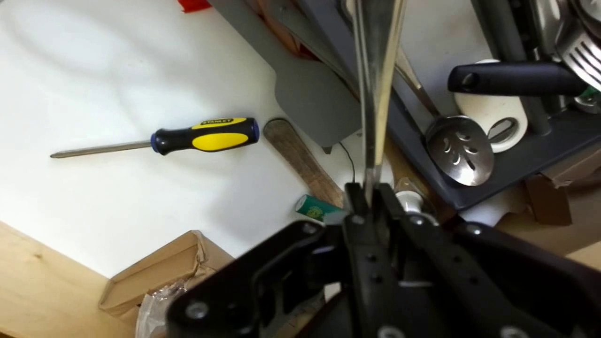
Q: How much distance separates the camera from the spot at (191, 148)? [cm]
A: 31.1 cm
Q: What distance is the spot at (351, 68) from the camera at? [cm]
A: 24.9 cm
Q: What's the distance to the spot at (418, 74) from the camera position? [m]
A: 0.296 m
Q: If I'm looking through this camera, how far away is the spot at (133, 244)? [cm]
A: 41.4 cm
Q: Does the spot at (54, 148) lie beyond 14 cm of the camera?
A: yes
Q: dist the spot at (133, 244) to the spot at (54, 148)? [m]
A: 0.144 m
